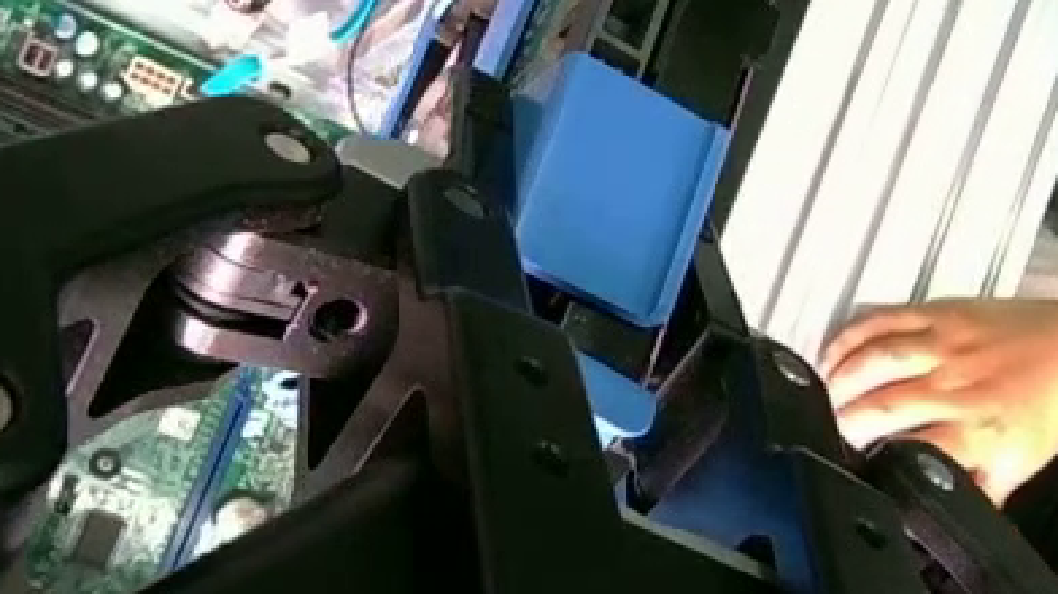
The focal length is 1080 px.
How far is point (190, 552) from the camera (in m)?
0.419
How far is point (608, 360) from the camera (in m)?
0.138
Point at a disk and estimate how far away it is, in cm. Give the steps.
Position in the image: (616, 203)
Opposite edges: (515, 143), (697, 232)
Size in pixels = sqrt((697 - 515)^2 + (232 - 143)^2) = 203 px
Actual size ≈ 2.7 cm
Distance = focal length * actual size / size in pixels = 1080 * 2.7 / 203 = 14.4 cm
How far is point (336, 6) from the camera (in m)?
0.437
